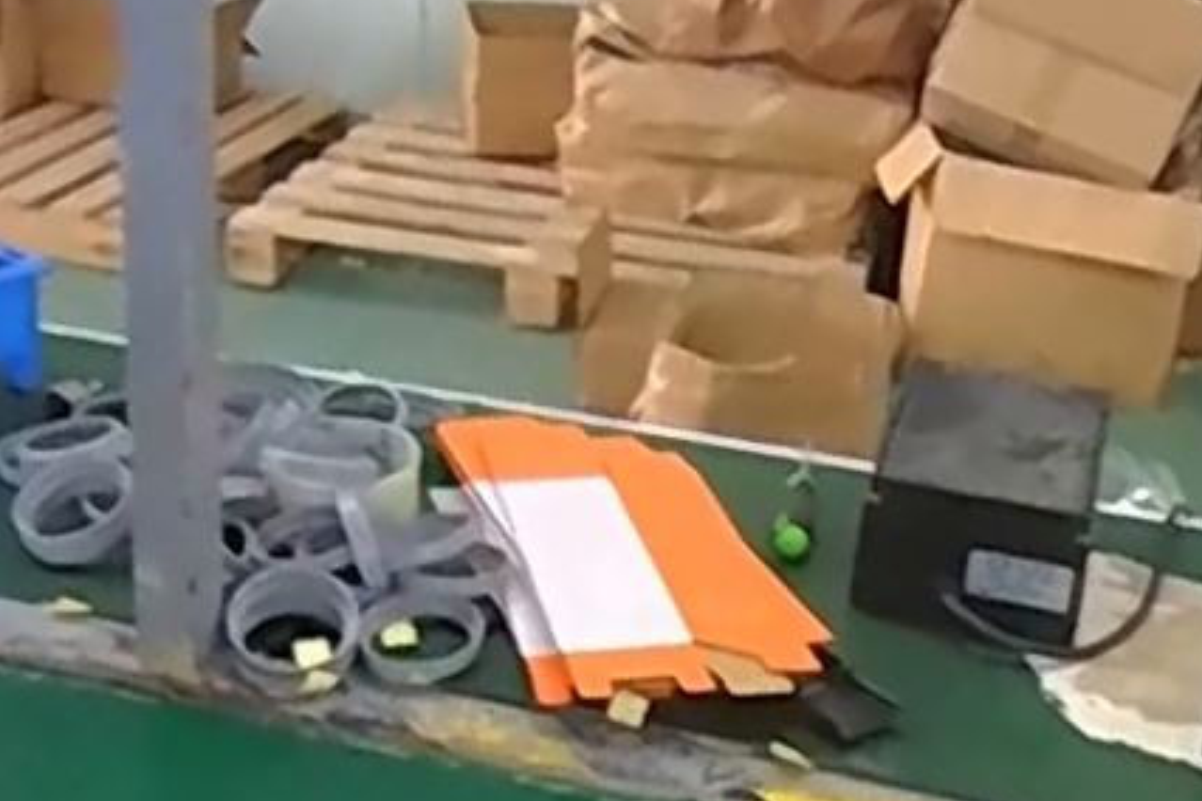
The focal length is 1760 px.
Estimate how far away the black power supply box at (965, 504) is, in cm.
92.5
